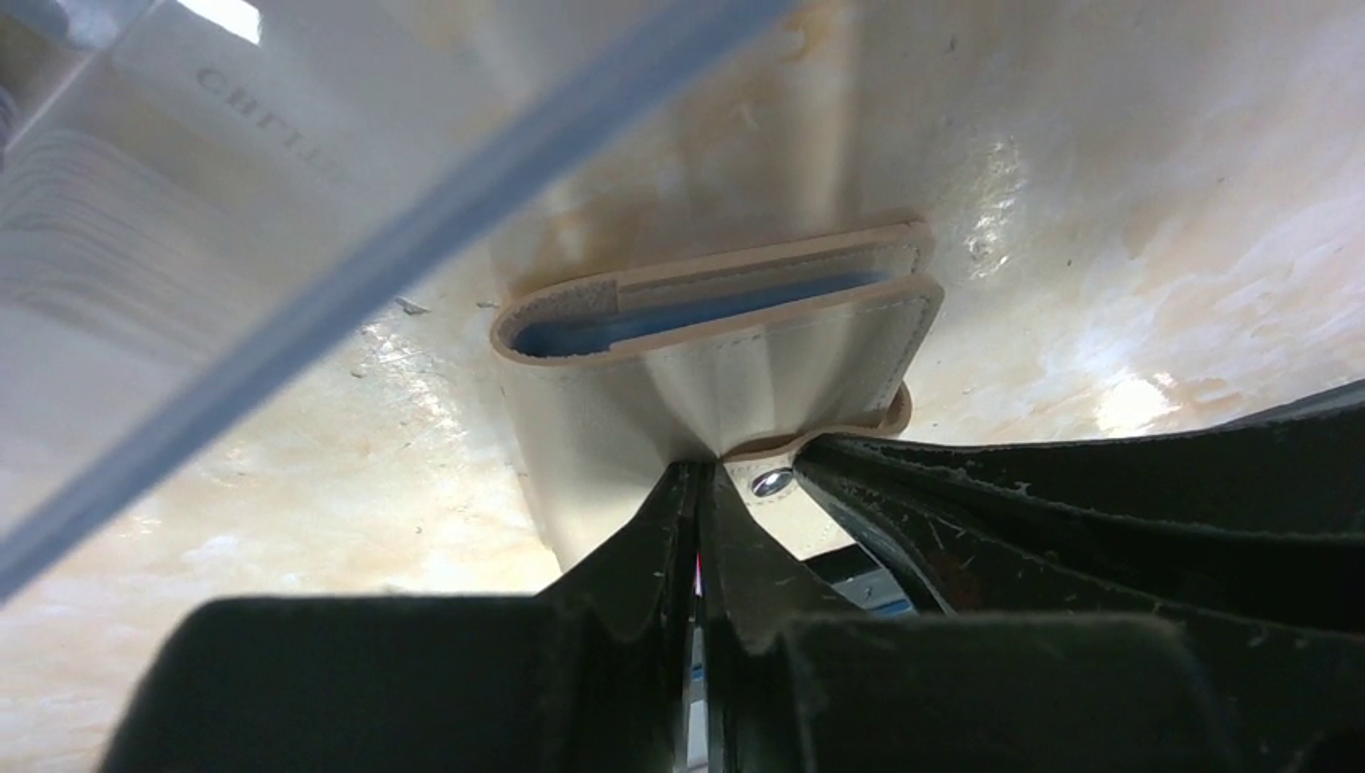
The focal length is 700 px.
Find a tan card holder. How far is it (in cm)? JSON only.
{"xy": [726, 347], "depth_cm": 11.1}
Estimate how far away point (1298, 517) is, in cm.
6.4
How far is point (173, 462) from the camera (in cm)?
12.0
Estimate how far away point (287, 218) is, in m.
0.088
